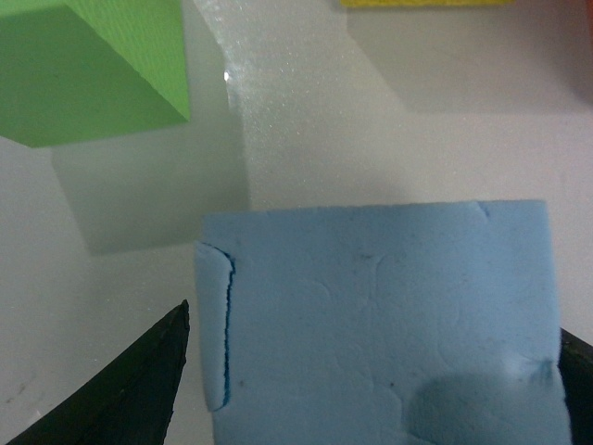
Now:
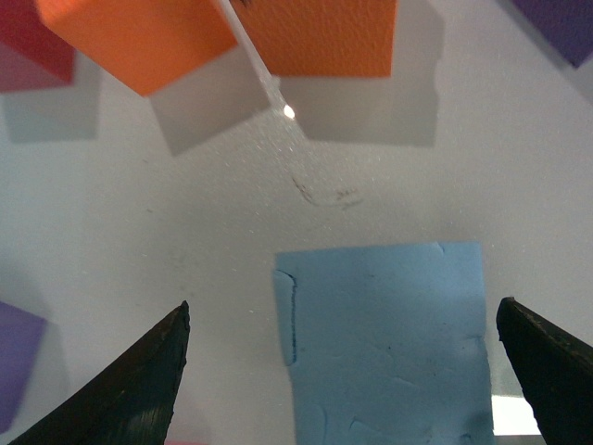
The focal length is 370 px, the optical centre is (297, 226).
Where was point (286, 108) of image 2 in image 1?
out of view
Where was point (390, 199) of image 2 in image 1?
out of view
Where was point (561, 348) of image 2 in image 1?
on the gripper
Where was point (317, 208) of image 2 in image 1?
out of view
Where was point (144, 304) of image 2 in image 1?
out of view
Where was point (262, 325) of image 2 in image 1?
out of view
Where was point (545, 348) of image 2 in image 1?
on the gripper
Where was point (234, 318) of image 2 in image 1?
out of view
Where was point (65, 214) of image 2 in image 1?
out of view
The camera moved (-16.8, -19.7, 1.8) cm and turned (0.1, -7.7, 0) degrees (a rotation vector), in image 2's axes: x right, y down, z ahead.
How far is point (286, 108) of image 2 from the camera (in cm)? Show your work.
In image 1: out of view, so can't triangulate
Depth ~ 18.8 cm
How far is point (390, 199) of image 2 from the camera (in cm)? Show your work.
In image 1: out of view, so can't triangulate
Depth ~ 17.1 cm
